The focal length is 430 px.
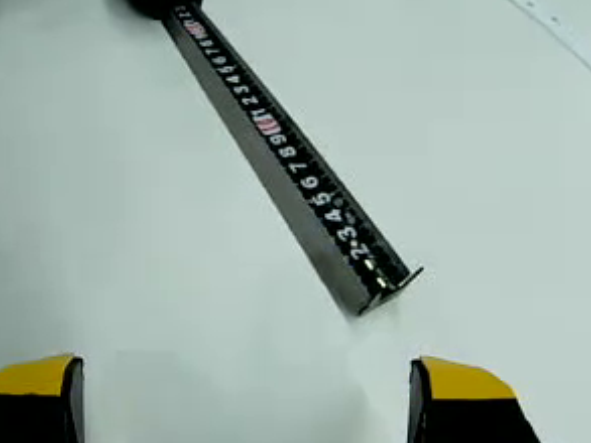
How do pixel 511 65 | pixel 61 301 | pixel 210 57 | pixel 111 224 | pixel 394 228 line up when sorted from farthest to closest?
1. pixel 511 65
2. pixel 210 57
3. pixel 394 228
4. pixel 111 224
5. pixel 61 301

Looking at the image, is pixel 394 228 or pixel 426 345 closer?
pixel 426 345

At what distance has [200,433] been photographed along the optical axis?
0.464ft

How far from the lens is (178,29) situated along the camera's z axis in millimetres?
248

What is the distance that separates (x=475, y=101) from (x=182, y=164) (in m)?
0.198

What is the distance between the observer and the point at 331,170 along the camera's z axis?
0.199m

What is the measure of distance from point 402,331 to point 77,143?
0.180 m

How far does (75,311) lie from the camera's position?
154mm

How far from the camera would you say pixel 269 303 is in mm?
173

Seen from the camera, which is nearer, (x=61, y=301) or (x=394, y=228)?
(x=61, y=301)

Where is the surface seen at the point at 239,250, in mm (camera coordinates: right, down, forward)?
(-24, 13, 183)

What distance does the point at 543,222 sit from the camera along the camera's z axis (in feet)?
0.727

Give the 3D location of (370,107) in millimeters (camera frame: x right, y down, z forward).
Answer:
(45, -66, 245)

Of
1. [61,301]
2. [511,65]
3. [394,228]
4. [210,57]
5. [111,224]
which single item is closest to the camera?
[61,301]

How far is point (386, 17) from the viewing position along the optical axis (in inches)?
12.10

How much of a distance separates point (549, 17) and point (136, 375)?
0.510 meters

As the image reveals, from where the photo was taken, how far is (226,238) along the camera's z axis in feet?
0.607

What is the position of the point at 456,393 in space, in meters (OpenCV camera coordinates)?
(0.037, 0.040, 0.088)

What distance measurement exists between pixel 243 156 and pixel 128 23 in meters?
0.146

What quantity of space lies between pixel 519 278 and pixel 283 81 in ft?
0.573

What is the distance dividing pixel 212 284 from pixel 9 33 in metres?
0.244

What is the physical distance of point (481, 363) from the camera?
6.82 inches

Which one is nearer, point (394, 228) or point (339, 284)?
point (339, 284)
